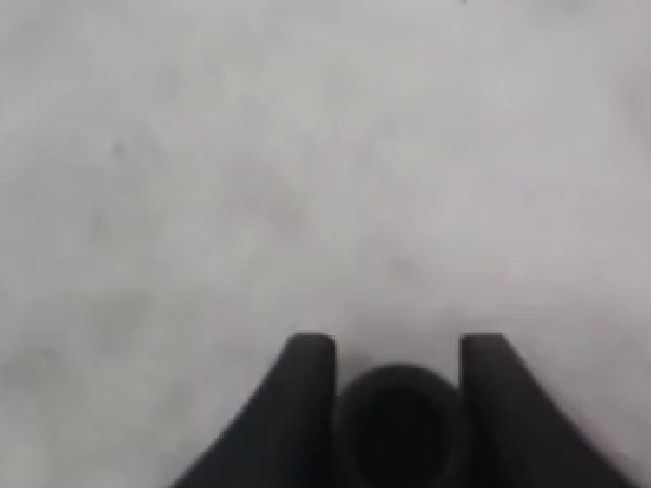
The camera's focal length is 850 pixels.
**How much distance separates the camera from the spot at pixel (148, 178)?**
Close to 13.8 cm.

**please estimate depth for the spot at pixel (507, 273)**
13.2 cm from the camera.

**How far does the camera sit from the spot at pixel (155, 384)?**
Estimated at 13.2 cm.

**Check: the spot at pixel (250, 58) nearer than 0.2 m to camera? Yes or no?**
yes

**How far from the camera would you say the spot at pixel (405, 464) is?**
The camera is 10.8 cm from the spot at pixel (405, 464).

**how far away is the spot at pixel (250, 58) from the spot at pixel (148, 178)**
I get 2.6 cm.

